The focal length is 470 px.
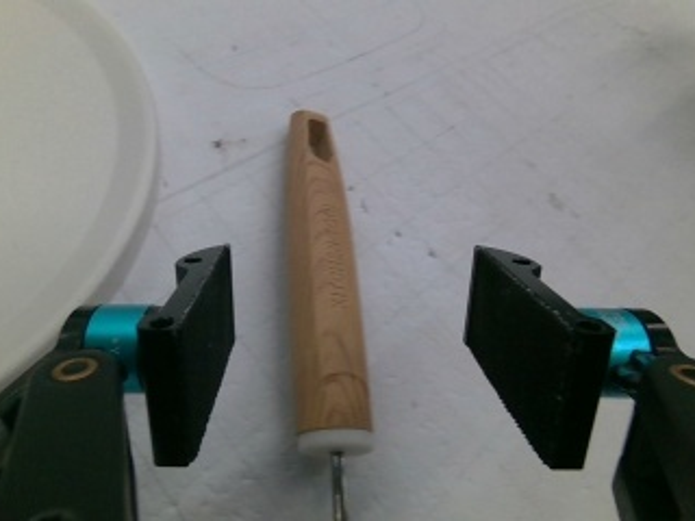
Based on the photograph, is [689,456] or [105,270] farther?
[105,270]

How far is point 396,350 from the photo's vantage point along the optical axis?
15.5 cm

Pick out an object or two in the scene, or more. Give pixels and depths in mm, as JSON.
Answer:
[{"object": "handle", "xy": [326, 291], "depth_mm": 141}]

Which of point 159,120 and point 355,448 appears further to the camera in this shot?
point 159,120

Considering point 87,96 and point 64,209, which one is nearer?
point 64,209

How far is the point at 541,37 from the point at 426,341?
230 mm

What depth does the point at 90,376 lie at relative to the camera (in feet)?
0.21

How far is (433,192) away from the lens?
19.8 centimetres

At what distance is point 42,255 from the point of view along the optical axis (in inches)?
4.84

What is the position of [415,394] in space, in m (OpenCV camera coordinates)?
(0.021, 0.042, 0.149)

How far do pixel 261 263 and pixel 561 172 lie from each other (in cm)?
15.5

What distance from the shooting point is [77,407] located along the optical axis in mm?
57

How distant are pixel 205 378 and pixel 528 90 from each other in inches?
9.57

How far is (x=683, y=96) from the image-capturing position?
310 millimetres

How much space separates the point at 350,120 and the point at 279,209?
6.1cm

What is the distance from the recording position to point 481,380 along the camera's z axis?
0.521ft

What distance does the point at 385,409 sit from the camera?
14.4cm

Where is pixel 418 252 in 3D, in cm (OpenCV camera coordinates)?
(2.6, -0.3, 17.9)
